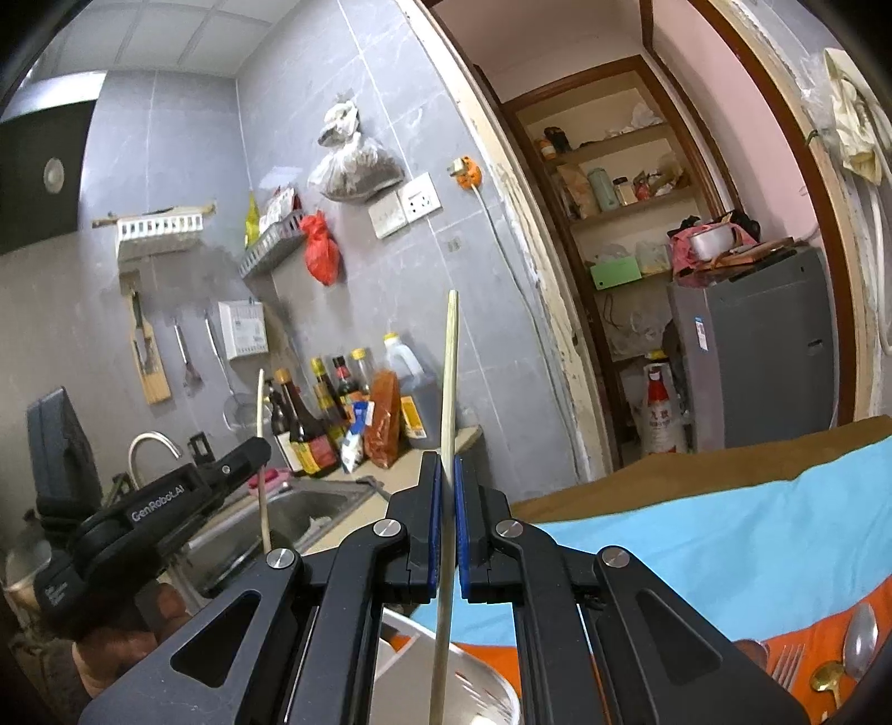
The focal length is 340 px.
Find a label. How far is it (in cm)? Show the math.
Position in the image: (410, 414)
Edge pixels: (402, 397), (418, 439)
Size in the image = √((418 - 402)² + (439 - 397)²) = 45 px
Physical size ≈ 9.6 cm
Distance = focal length × physical size / size in the image = 340 × 9.6 / 45 = 72.5 cm
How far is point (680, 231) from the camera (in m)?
1.317
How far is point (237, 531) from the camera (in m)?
0.623
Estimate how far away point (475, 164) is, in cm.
57.4
